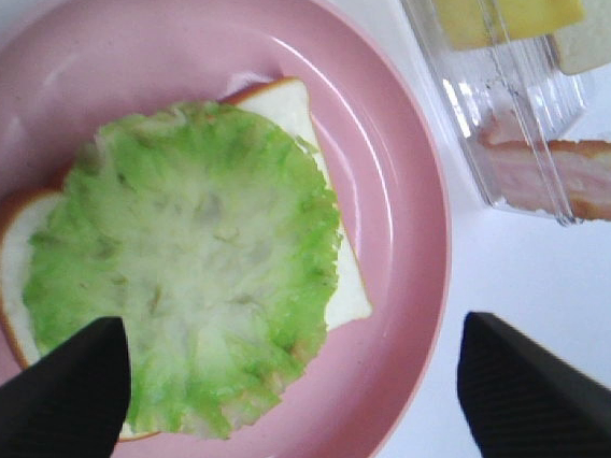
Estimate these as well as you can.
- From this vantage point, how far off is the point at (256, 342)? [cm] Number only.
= 20.3
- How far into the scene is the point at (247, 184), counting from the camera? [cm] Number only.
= 19.1
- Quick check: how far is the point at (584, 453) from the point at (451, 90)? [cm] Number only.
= 23.9
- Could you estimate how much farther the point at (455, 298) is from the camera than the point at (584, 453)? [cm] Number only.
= 23.0
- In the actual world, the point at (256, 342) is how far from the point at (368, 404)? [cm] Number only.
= 7.6
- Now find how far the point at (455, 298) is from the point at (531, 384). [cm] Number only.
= 22.1
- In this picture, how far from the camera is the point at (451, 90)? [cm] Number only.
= 28.8
